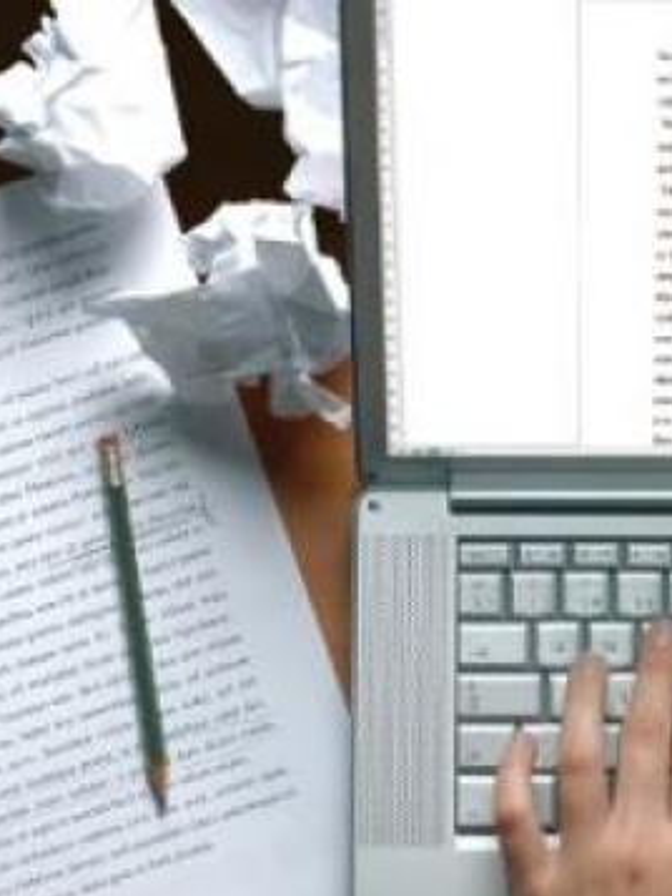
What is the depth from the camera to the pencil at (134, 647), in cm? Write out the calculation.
Edge pixels: (105, 433), (162, 812)
Physical span across the view ≈ 13.2 cm
Apparent span = sqrt((162 - 105)^2 + (812 - 433)^2) = 383 px
Focal length ≈ 2330 px
Distance = focal length * physical span / apparent span = 2330 * 13.2 / 383 = 80.3 cm
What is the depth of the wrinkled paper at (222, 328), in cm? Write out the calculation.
Edge pixels: (94, 307), (349, 307)
Physical span across the view ≈ 8.7 cm
Apparent span = 349 - 94 = 255 px
Distance = focal length * physical span / apparent span = 2330 * 8.7 / 255 = 79.5 cm
